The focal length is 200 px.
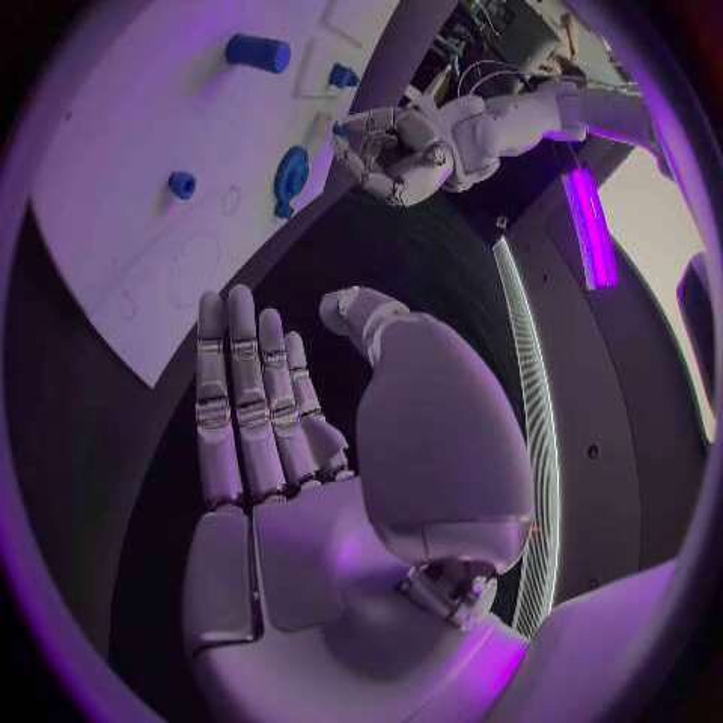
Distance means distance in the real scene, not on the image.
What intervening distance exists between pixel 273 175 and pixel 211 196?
9.3cm

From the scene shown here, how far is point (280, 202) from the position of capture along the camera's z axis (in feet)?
0.732

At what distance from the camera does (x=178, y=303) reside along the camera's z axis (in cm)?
14.0

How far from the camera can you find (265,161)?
15.7cm

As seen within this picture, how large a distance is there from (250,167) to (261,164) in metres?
0.017

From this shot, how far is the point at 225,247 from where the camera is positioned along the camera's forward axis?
174 millimetres

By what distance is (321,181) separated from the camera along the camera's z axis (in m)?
0.327

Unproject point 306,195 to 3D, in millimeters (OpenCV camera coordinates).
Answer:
(-88, -229, 301)

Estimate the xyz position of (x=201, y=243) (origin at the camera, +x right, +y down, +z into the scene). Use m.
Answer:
(-0.137, -0.083, 0.136)

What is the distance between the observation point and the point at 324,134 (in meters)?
0.226

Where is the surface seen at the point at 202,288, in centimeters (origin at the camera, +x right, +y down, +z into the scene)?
(-15.9, -5.9, 16.8)

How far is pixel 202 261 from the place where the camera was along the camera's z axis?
150mm

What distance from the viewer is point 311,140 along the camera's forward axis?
0.206 meters

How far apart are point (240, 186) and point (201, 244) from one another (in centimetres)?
5.7

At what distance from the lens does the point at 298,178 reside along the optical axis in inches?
8.35
